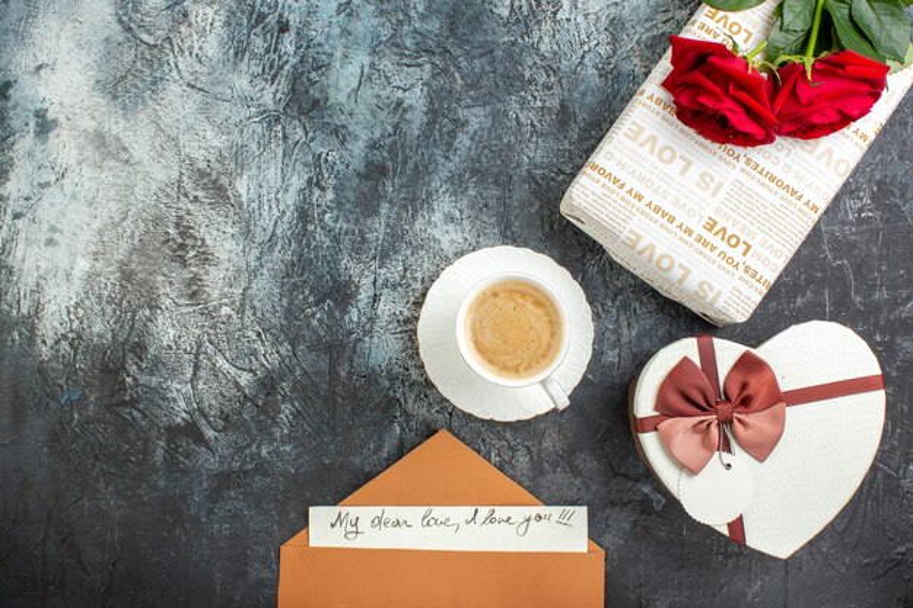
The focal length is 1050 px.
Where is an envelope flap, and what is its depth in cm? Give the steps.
Pixel: (438, 483)
Edge pixels: (286, 544), (595, 544)
Apparent size = 595 − 286 = 309 px
True size ≈ 23.2 cm
Distance from the camera = focal length × true size ÷ apparent size = 1050 × 23.2 ÷ 309 = 78.8 cm
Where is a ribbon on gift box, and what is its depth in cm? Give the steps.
Pixel: (731, 408)
Edge pixels: (635, 429), (883, 379)
Apparent size = √((883 − 635)² + (429 − 379)²) = 253 px
True size ≈ 17.7 cm
Distance from the camera = focal length × true size ÷ apparent size = 1050 × 17.7 ÷ 253 = 73.5 cm
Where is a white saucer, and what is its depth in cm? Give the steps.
Pixel: (447, 337)
Edge pixels: (445, 395), (557, 264)
Apparent size = √((557 − 445)² + (395 − 264)²) = 172 px
True size ≈ 12.7 cm
Distance from the camera = focal length × true size ÷ apparent size = 1050 × 12.7 ÷ 172 = 77.5 cm
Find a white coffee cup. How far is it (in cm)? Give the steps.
Pixel: (517, 381)
Edge pixels: (476, 283), (566, 406)
Apparent size = √((566 − 476)² + (406 − 283)²) = 152 px
True size ≈ 10.6 cm
Distance from the camera = focal length × true size ÷ apparent size = 1050 × 10.6 ÷ 152 = 73.2 cm
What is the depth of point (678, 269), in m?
0.724
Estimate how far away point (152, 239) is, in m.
0.797
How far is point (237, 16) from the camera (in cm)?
79.9
